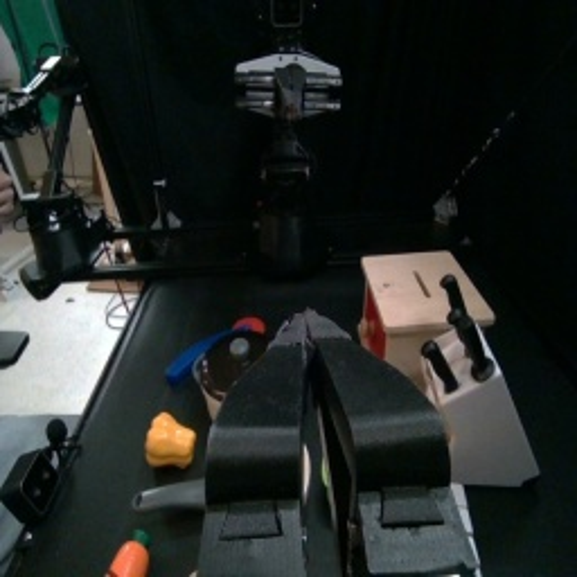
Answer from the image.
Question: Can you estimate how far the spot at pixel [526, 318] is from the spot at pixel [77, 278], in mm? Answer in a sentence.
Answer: The vector from the spot at pixel [77, 278] to the spot at pixel [526, 318] has a length of 933 mm.

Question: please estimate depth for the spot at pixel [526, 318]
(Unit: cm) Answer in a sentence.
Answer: Measured from the camera, the spot at pixel [526, 318] is 64.8 cm away.

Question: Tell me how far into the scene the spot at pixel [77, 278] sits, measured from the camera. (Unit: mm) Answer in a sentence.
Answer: Measured from the camera, the spot at pixel [77, 278] is 799 mm away.

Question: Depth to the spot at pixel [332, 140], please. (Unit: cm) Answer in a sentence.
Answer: The spot at pixel [332, 140] is at a depth of 88.2 cm.

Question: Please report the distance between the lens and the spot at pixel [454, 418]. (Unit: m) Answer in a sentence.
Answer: The range from the camera to the spot at pixel [454, 418] is 0.381 m.

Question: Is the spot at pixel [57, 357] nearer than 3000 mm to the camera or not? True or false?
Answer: True.

